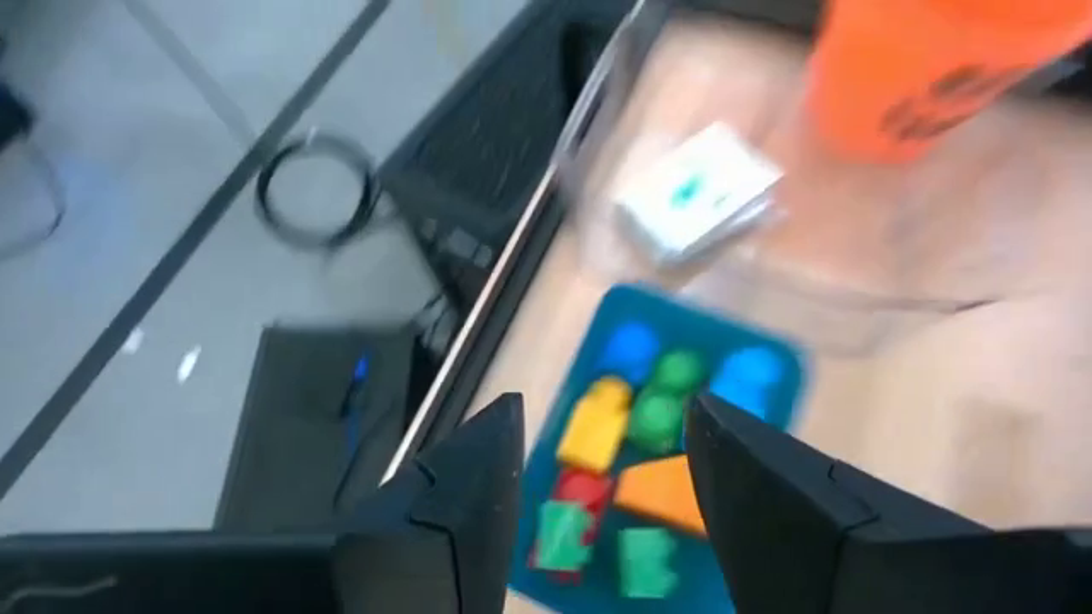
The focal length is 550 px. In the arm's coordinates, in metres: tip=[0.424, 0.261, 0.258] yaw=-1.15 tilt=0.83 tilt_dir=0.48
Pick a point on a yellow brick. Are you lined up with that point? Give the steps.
Yellow brick: at (592, 435)
Where the gripper would land if it went straight down: (597, 532)
Error right in the picture ≈ 0.000 m
Error up in the picture ≈ 0.055 m
Picture right, in the arm's axes = (cos(yaw), sin(yaw)) = (cos(-1.15), sin(-1.15)) = (0.408, -0.913)
Picture up, in the arm's axes = (-sin(yaw), cos(yaw)) = (0.913, 0.408)
Move = error right × picture right + error up × picture up = 0.000 × (0.408, -0.913) + 0.055 × (0.913, 0.408) = (0.050, 0.022) m
New position = tip + move = (0.424, 0.261) + (0.050, 0.022) = (0.474, 0.283) m
Distance to move = √(0.050² + 0.022²) = 0.055 m
Lined up (within 0.02 m)? 0.055 ≥ 0.02, so no
